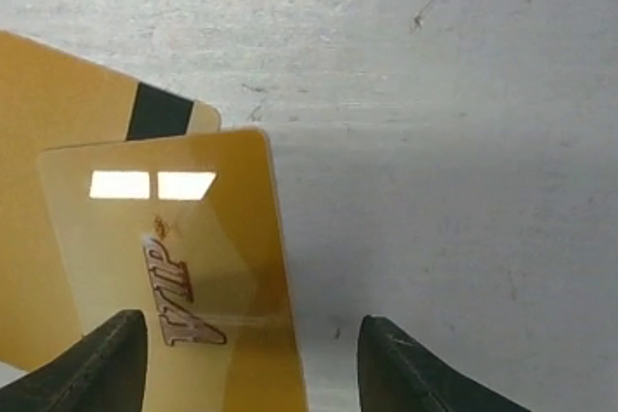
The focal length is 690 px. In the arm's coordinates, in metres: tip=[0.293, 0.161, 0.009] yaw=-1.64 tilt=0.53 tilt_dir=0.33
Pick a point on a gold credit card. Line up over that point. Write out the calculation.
Gold credit card: pixel (165, 223)
Going straight down, the gripper lands at: (260, 308)
Offset right in the picture ≈ -0.022 m
Offset up in the picture ≈ 0.019 m
Picture right, in the arm's axes = (cos(yaw), sin(yaw)) = (cos(-1.64), sin(-1.64)) = (-0.069, -0.998)
Picture up, in the arm's axes = (-sin(yaw), cos(yaw)) = (0.998, -0.069)
Move = offset right × picture right + offset up × picture up = -0.022 × (-0.069, -0.998) + 0.019 × (0.998, -0.069) = (0.020, 0.021) m
Target = tip + move = (0.293, 0.161) + (0.020, 0.021) = (0.313, 0.182) m
Distance to move = √(0.020² + 0.021²) = 0.029 m
Lined up to begin with (within 0.02 m)? 0.029 ≥ 0.02, so no
